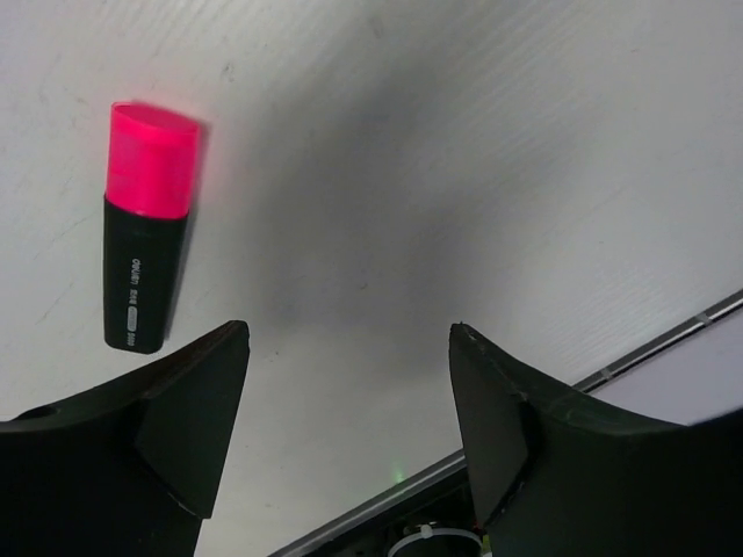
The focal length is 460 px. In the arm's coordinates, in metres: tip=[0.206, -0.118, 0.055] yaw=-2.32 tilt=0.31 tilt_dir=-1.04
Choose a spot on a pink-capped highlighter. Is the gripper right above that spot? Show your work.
Pink-capped highlighter: pixel (142, 243)
Spot straight below the gripper: (340, 260)
Gap right in the picture ≈ -0.070 m
Gap up in the picture ≈ 0.020 m
Picture right, in the arm's axes = (cos(yaw), sin(yaw)) = (cos(-2.32), sin(-2.32)) = (-0.681, -0.732)
Picture up, in the arm's axes = (-sin(yaw), cos(yaw)) = (0.732, -0.681)
Move = gap right · picture right + gap up · picture up = -0.070 · (-0.681, -0.732) + 0.020 · (0.732, -0.681) = (0.062, 0.038) m
Goal = tip + move = (0.206, -0.118) + (0.062, 0.038) = (0.268, -0.080) m
Distance to move = √(0.062² + 0.038²) = 0.073 m
Lined up (within 0.02 m)? 0.073 ≥ 0.02, so no
